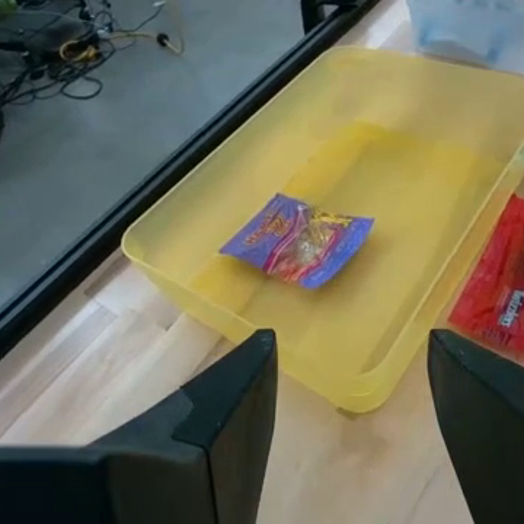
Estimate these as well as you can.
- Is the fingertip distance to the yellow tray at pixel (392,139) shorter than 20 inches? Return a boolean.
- True
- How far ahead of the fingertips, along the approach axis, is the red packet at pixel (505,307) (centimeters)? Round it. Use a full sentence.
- Only counting the approach direction, the red packet at pixel (505,307) is forward of the fingertip plane by 16 centimeters.
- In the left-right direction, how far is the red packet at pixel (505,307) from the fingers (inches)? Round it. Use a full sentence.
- The sideways correction needed to align the end effector with the red packet at pixel (505,307) is 4 inches right.
